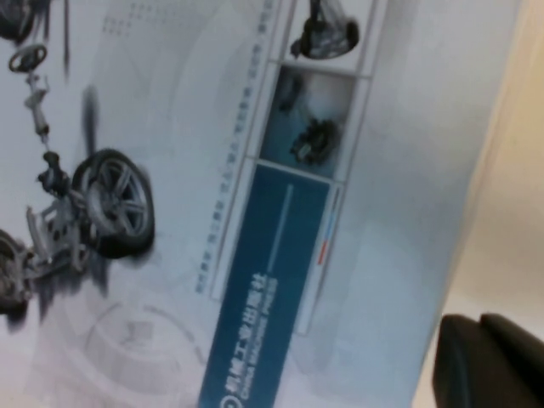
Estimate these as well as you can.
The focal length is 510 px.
**Relative to pixel (542, 184), how far back does pixel (33, 111) sit? Tell me briefly.**
The gap is 2.6 inches.

